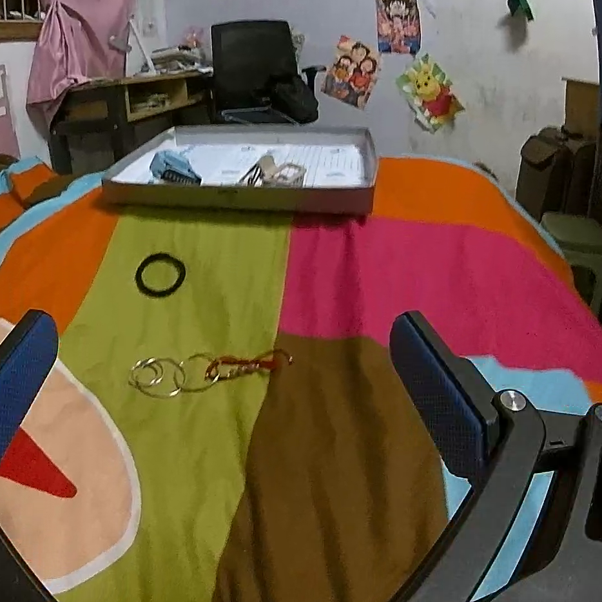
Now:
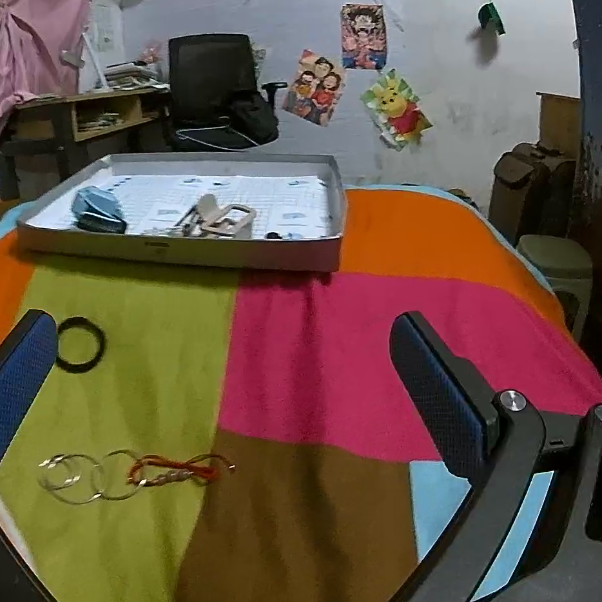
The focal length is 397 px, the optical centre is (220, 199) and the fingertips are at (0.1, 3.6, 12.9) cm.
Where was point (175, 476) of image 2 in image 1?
[244, 370]
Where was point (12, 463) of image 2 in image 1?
[104, 370]
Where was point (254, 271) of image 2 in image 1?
[304, 214]
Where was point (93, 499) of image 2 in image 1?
[175, 394]
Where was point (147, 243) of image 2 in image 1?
[219, 191]
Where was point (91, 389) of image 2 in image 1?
[172, 309]
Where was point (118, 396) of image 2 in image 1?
[195, 312]
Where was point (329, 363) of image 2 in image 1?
[365, 281]
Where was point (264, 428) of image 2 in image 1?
[316, 330]
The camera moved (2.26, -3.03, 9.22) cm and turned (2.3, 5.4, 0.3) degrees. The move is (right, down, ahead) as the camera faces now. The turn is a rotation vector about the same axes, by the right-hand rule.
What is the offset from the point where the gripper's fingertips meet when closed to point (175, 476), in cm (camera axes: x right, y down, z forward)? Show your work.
Match in image 1: (244, 370)
Lens distortion: too large to triangulate
Depth by eye ≈ 22.5 cm
Right of the camera ≈ -3.1 cm
Down from the camera ≈ 19.2 cm
Offset = (right, down, depth) - fingertips = (-3.1, 19.2, 22.5) - (0.1, 3.6, 12.9) = (-3.2, 15.6, 9.6) cm
Is that point where the fingertips would close? no
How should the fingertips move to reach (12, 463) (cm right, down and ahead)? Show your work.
Match in image 1: (104, 370)
Lens distortion: too large to triangulate
Depth by eye ≈ 22.6 cm
Right of the camera ≈ -16.2 cm
Down from the camera ≈ 20.5 cm
Offset = (right, down, depth) - fingertips = (-16.2, 20.5, 22.6) - (0.1, 3.6, 12.9) = (-16.3, 16.9, 9.7) cm
Is that point where the fingertips would close? no
